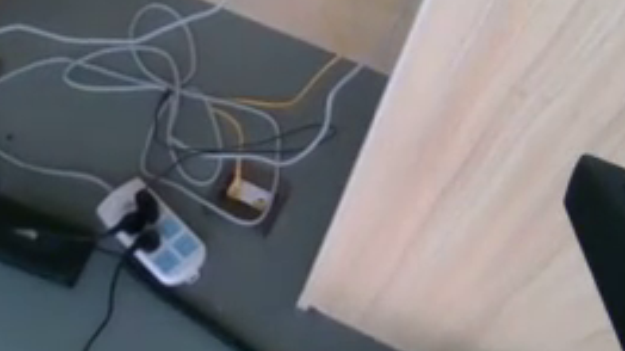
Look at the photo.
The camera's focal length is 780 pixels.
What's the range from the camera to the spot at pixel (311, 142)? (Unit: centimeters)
136.4cm

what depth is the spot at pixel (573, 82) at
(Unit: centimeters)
67.2cm

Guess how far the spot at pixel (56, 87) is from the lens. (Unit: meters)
1.324m

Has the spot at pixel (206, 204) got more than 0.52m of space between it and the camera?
yes

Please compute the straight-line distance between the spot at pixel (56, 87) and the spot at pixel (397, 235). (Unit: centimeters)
69.6cm

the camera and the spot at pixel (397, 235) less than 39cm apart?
no

